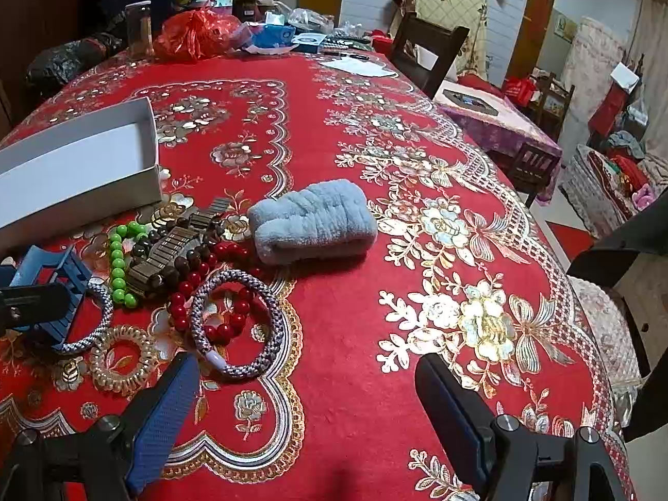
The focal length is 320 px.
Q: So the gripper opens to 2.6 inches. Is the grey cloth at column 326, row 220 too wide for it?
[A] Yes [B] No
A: B
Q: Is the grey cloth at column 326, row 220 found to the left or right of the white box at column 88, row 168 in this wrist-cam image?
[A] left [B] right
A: B
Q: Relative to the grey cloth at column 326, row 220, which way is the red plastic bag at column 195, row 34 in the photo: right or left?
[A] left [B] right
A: A
